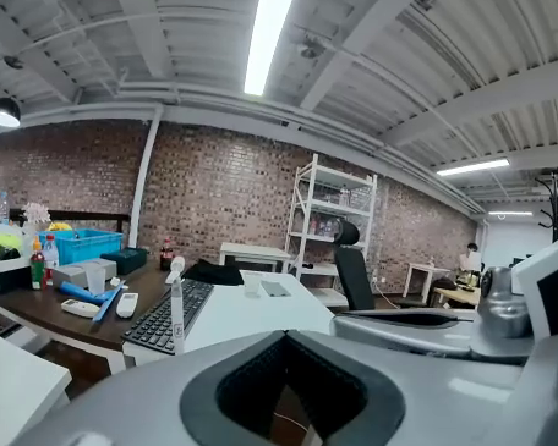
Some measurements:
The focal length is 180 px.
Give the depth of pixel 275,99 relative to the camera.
Along the camera's viewing axis, pixel 275,99 is 2549 mm out.

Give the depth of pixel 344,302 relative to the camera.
Along the camera's viewing axis, pixel 344,302 is 2323 mm out.

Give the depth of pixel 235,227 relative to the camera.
Along the camera's viewing axis, pixel 235,227 is 2504 mm out.

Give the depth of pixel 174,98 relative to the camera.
Along the camera's viewing axis, pixel 174,98 is 2001 mm out.

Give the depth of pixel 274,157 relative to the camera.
Along the camera's viewing axis, pixel 274,157 is 2687 mm out.

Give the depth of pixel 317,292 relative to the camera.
Along the camera's viewing axis, pixel 317,292 is 2592 mm out.

